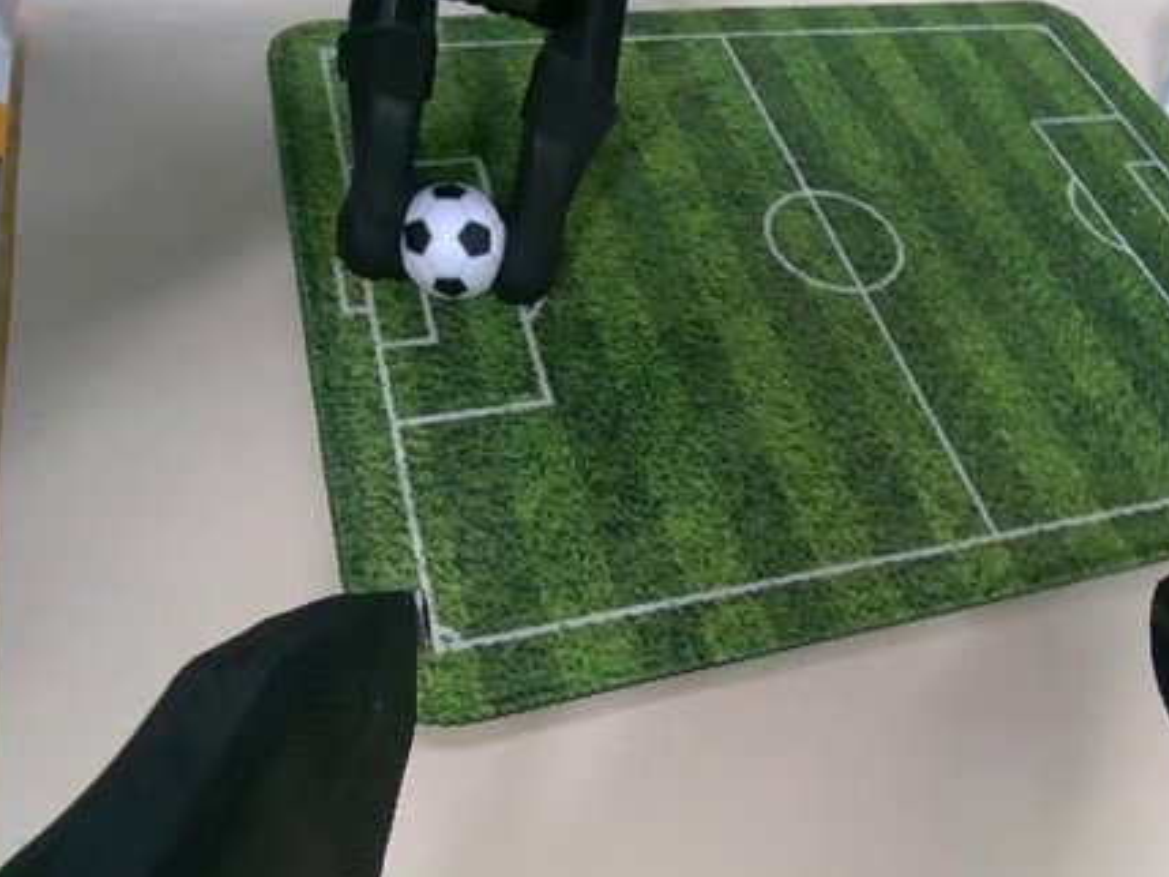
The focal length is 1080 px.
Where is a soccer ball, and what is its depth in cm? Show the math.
Position in the image: (453, 232)
Edge pixels: (455, 183), (455, 298)
Apparent span = 298 - 183 = 115 px
Real span ≈ 2.2 cm
Distance from the camera = focal length · real span / apparent span = 1080 · 2.2 / 115 = 20.7 cm
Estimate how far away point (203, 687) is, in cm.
7.4
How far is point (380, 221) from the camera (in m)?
0.21
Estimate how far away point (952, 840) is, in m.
0.17
